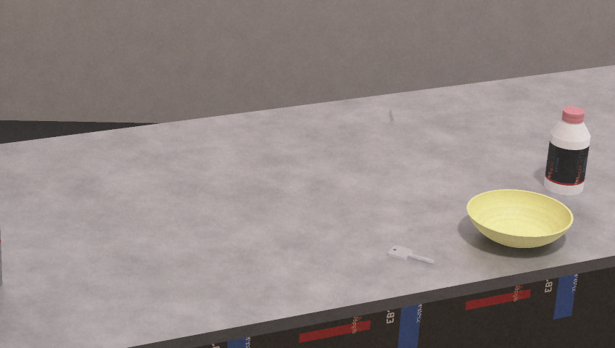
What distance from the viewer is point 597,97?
2.446m

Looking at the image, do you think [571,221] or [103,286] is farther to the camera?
[571,221]

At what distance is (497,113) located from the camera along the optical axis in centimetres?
236.4

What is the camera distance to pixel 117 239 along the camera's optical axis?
1920mm

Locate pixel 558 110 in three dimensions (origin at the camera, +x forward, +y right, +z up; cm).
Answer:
(238.7, 39.2, 9.9)

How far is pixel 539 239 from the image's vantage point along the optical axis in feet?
6.287

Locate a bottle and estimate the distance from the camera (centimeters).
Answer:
(568, 154), 208.2 centimeters

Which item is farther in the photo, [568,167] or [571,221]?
[568,167]

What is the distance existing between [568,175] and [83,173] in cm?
66.3

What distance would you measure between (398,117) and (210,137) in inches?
11.78

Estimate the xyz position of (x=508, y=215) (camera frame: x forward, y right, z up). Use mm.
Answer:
(2021, 265, -55)

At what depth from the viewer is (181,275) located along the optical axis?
6.055 ft

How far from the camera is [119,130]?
2.229 metres

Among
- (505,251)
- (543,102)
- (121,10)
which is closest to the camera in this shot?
(505,251)

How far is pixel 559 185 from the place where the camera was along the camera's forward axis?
210.4 cm

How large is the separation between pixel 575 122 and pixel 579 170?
69mm

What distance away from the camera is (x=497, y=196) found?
2.027 m

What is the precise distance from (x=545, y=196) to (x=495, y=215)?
7.0 centimetres
